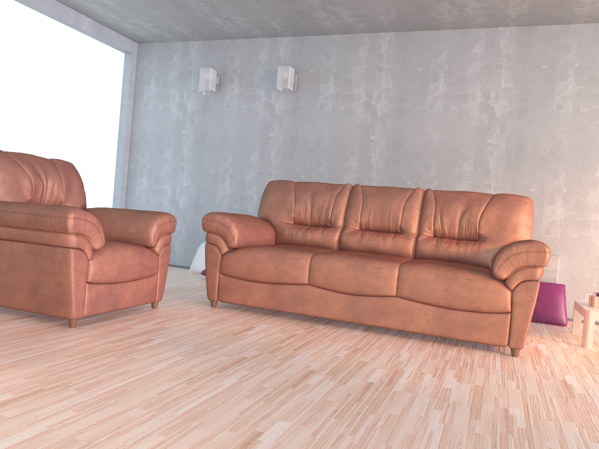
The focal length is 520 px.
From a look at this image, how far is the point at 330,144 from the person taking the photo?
5.08m

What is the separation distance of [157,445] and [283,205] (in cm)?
278

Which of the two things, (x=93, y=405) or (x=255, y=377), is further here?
(x=255, y=377)

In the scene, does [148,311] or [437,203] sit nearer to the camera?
[148,311]

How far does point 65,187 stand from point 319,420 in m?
2.42

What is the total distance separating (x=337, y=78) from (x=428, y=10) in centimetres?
109

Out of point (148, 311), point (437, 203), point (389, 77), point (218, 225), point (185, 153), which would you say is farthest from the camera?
point (185, 153)

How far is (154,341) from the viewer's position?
8.37 ft

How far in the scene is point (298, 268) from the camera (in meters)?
3.30

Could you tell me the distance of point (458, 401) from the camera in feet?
6.72

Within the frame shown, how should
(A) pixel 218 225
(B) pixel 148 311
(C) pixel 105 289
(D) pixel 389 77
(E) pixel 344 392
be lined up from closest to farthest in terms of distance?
(E) pixel 344 392
(C) pixel 105 289
(B) pixel 148 311
(A) pixel 218 225
(D) pixel 389 77

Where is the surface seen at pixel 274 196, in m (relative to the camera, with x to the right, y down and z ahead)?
(-0.21, -0.23, 4.18)

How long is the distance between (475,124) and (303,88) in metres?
1.69

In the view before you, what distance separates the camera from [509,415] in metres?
1.94

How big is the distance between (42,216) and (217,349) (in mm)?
1104

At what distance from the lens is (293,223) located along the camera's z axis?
4113mm

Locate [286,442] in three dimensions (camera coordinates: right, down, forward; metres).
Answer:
(-0.04, 0.65, 1.55)

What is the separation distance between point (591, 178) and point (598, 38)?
1.15 metres

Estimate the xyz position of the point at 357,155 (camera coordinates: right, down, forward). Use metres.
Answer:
(0.55, -0.66, 4.98)

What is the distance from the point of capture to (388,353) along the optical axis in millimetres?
2703

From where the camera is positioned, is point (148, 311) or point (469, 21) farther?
point (469, 21)

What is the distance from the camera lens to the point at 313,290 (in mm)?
3276

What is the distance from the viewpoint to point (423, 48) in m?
4.77
